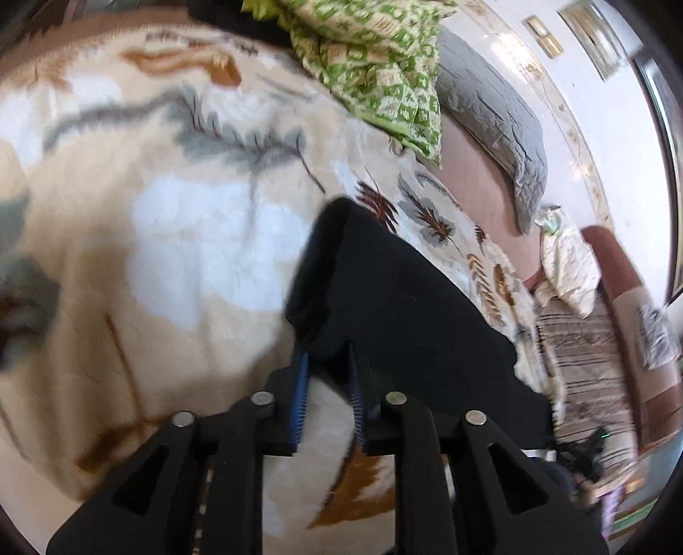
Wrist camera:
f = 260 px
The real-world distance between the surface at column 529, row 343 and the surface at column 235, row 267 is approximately 25.5 inches.
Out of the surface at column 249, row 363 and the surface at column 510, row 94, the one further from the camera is the surface at column 510, row 94.
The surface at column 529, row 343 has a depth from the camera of 18.6 inches.
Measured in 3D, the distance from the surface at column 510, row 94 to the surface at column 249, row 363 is 34.4 inches.
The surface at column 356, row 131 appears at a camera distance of 10.0 inches.
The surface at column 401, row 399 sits 3.0 inches from the camera.
